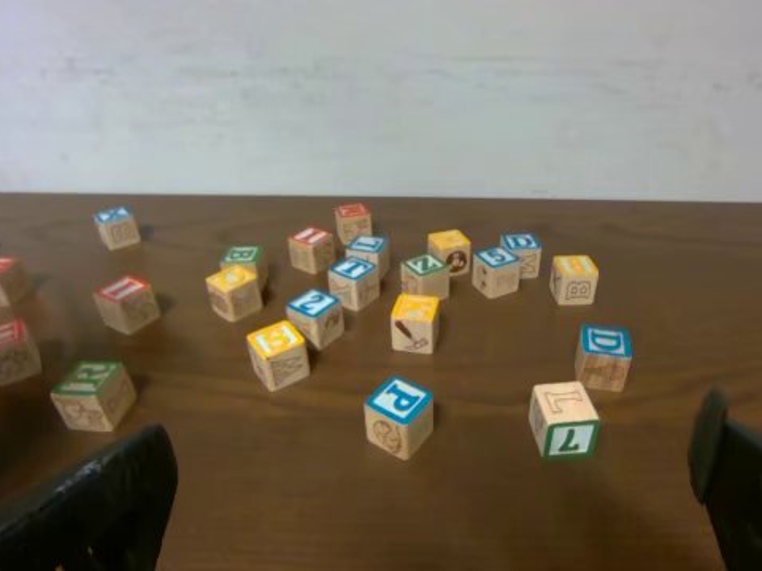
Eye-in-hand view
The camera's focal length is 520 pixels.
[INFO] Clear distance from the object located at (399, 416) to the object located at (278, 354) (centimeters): 6.8
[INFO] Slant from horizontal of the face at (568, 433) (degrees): 88
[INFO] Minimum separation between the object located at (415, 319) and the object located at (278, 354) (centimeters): 5.9
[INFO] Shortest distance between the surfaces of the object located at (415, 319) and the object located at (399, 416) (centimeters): 6.1
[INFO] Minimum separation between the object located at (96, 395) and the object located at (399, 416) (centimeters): 15.1
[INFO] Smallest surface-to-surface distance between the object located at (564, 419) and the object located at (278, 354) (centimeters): 14.6
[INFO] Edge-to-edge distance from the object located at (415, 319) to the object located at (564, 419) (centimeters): 8.7
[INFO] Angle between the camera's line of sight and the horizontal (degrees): 32
